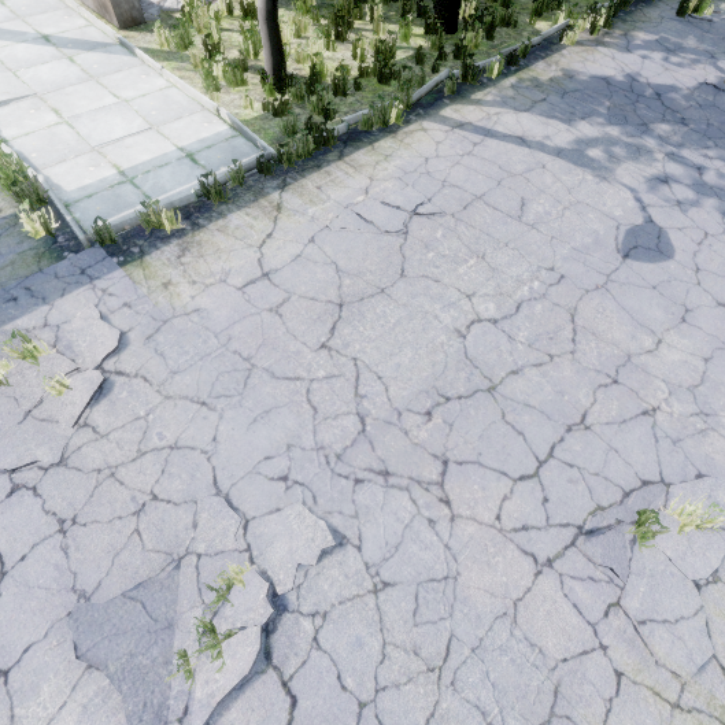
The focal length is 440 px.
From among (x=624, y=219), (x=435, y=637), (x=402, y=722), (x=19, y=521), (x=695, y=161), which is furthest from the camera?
(x=695, y=161)

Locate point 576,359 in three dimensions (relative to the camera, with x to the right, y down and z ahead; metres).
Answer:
(2.68, -0.02, 5.38)

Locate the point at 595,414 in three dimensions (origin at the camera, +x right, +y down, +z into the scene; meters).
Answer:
(2.71, 0.62, 4.95)

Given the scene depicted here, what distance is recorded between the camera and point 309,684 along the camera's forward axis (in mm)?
3420

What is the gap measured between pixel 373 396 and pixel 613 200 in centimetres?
553

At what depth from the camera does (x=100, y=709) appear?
130 inches

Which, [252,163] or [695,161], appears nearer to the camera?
[252,163]

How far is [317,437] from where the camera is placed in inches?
183

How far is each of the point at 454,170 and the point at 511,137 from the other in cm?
162

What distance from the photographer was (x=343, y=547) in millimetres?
4028

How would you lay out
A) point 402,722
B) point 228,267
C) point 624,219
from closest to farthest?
point 402,722, point 228,267, point 624,219

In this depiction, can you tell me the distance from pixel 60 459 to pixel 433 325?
4.31 metres

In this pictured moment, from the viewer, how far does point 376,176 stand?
730 centimetres

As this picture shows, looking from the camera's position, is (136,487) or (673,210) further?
(673,210)

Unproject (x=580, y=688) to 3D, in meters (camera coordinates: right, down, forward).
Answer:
(1.83, 2.74, 3.44)

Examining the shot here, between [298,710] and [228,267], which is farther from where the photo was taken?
[228,267]

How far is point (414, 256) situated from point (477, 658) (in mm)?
4850

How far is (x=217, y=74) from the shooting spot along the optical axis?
28.1 ft

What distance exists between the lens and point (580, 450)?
4.68m

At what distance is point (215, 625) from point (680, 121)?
1157cm

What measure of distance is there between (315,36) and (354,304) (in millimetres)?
7633

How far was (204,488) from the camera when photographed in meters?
4.30

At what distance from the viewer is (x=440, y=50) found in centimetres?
948
